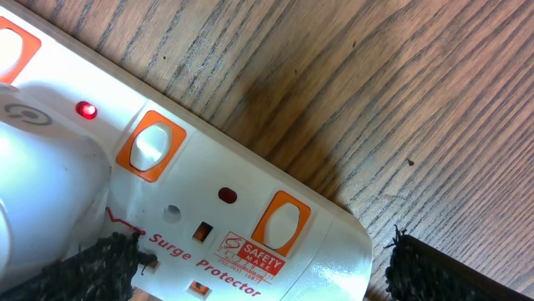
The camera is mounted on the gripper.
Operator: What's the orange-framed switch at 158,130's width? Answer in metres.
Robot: 0.016 m
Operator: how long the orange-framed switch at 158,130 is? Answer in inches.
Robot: 0.9 in
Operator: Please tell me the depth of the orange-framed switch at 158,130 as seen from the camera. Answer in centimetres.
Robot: 9.5 cm
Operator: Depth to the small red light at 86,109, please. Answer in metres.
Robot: 0.090 m
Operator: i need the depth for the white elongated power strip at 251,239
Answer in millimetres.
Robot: 102 mm
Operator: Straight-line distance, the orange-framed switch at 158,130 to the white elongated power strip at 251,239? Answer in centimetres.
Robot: 5.2 cm
